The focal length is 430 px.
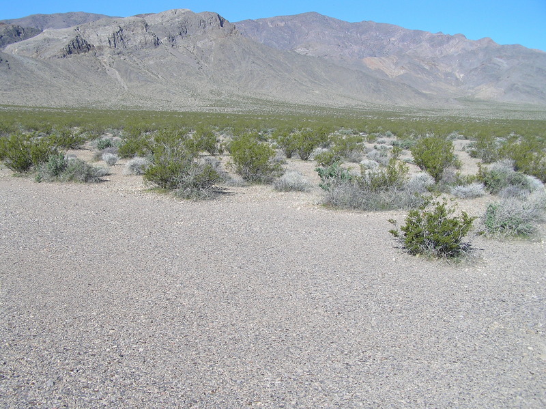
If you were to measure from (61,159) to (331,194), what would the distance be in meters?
8.22

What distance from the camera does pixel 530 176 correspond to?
13445 mm

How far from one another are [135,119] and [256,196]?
3571 cm

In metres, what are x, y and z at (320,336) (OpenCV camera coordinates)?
(0.48, 1.34, 4.42)

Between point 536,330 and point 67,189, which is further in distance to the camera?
point 67,189

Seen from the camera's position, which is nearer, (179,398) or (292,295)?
(179,398)

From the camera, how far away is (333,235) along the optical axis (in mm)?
7859

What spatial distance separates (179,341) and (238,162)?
9234mm

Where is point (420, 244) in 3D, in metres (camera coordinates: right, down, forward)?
(2.33, 0.62, 6.84)

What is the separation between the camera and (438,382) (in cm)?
373

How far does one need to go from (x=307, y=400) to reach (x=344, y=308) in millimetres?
1678

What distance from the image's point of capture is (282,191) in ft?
38.9

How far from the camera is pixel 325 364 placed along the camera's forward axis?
394 centimetres

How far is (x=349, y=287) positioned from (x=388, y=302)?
22.7 inches

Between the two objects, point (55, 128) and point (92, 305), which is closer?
point (92, 305)

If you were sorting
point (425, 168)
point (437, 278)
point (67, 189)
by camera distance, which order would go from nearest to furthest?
point (437, 278)
point (67, 189)
point (425, 168)

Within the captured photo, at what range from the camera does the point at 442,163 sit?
549 inches

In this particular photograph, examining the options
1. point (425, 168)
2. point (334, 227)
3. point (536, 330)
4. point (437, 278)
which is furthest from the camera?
point (425, 168)

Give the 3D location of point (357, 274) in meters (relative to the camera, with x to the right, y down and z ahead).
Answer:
(1.19, 0.97, 6.04)

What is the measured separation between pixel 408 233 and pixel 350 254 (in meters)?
0.98

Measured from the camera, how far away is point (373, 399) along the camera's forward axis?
3504mm

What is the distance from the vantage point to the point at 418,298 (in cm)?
535

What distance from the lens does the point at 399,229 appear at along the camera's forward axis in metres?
8.26
